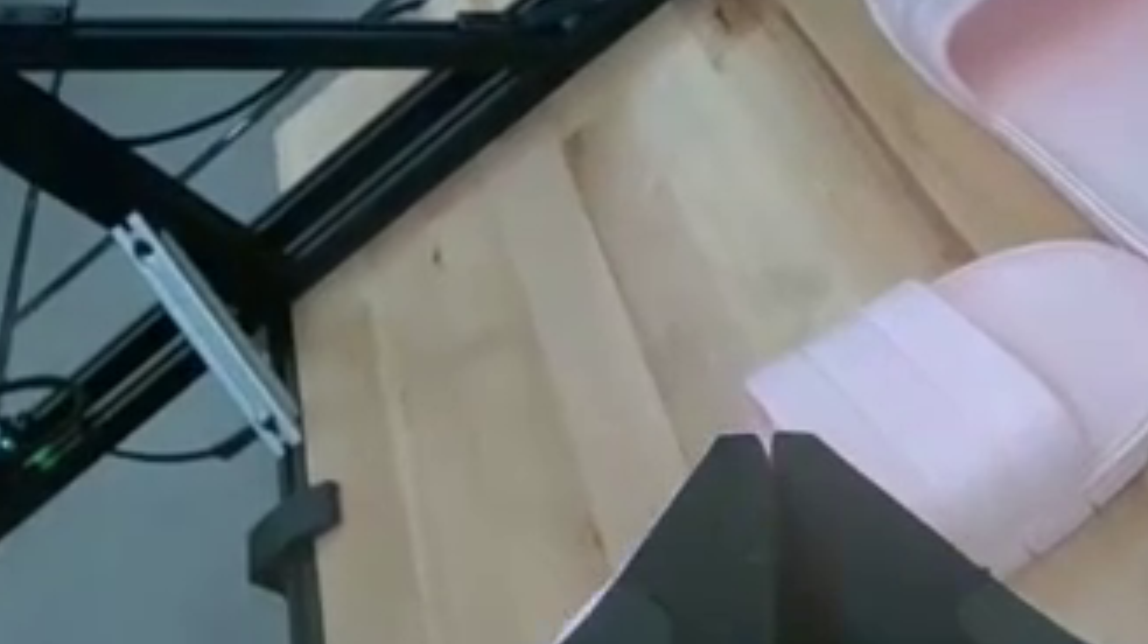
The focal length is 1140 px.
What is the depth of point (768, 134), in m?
0.53
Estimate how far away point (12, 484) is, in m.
0.74
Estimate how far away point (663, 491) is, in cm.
45.7
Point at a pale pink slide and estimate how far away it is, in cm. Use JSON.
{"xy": [999, 390], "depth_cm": 33.8}
